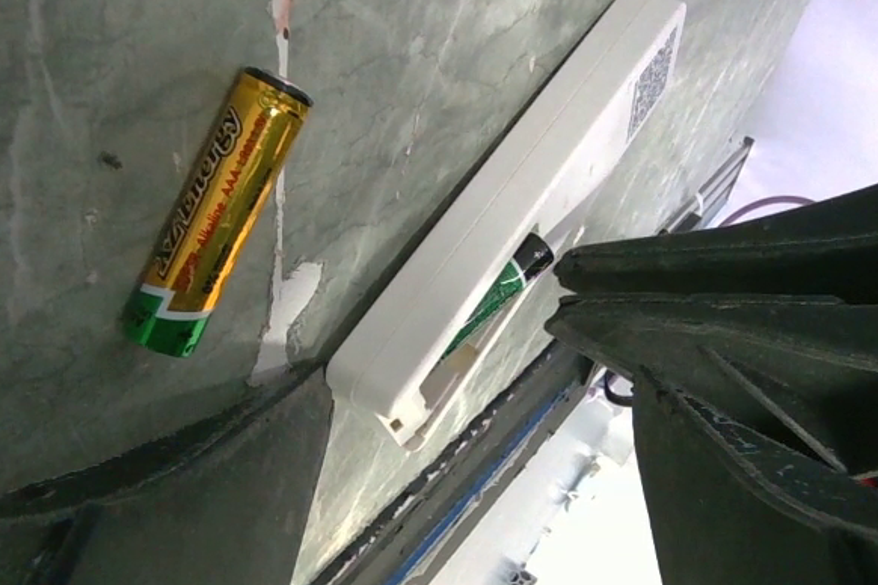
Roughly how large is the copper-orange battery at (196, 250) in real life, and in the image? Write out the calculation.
True size ~ 4.2 cm
Opposite edges: (149, 348), (279, 79)
Size in pixels = sqrt((279 - 149)**2 + (348 - 79)**2) = 299 px
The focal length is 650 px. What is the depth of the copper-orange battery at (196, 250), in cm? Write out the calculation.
Depth = focal length * true size / size in pixels = 650 * 4.2 / 299 = 9.1 cm
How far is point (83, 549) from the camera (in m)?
0.06
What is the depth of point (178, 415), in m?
0.12
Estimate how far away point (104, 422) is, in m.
0.10
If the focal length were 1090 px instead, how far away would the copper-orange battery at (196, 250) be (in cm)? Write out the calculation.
Depth = focal length * true size / size in pixels = 1090 * 4.2 / 299 = 15.3 cm
